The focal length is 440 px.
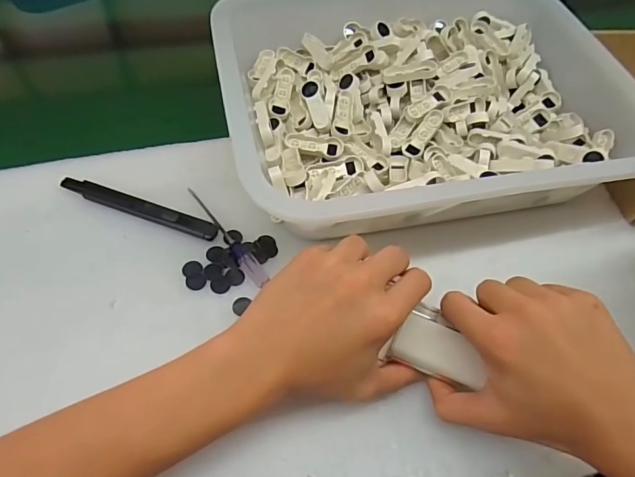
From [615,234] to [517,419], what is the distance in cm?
24.8

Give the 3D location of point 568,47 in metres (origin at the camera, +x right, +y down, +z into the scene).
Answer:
(0.246, -0.188, 0.434)

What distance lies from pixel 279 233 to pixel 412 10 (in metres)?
0.330

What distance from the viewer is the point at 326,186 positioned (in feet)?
1.131

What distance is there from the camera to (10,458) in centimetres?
21.0

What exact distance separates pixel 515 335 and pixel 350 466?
129 mm

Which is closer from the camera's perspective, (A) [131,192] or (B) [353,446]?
(B) [353,446]

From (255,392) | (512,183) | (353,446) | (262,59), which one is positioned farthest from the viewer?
(262,59)

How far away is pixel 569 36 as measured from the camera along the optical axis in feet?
1.423

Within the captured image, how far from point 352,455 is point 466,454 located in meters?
0.075

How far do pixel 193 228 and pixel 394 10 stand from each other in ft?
1.181

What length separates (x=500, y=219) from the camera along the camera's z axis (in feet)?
1.306

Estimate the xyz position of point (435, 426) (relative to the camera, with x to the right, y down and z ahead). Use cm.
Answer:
(7.8, 12.4, 29.2)

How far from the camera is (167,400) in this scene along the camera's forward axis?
22.7cm

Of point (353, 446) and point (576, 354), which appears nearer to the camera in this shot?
point (576, 354)

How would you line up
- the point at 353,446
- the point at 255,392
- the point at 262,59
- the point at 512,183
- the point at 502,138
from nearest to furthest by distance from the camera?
the point at 255,392
the point at 353,446
the point at 512,183
the point at 502,138
the point at 262,59

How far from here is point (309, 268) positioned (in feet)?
0.836

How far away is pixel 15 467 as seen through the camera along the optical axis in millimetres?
208

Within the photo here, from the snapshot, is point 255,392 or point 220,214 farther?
point 220,214

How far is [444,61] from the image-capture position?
43.9 centimetres

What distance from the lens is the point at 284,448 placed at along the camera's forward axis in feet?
0.914

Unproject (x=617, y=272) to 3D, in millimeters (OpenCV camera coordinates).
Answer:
(262, 30, 386)

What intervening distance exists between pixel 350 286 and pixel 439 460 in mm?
136
